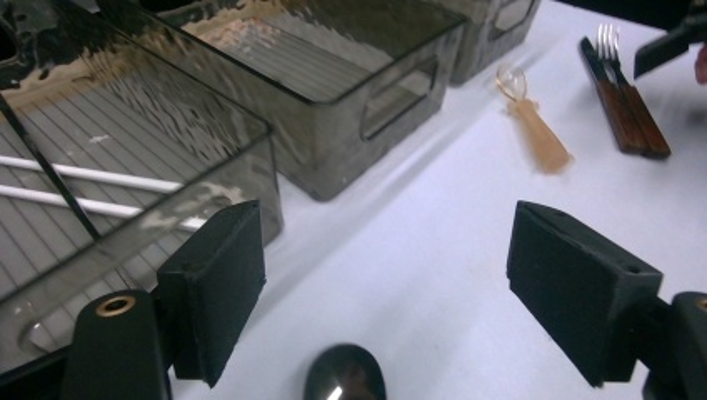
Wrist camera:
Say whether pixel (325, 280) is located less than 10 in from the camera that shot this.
Yes

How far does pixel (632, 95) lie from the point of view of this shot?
I'd say 323 mm.

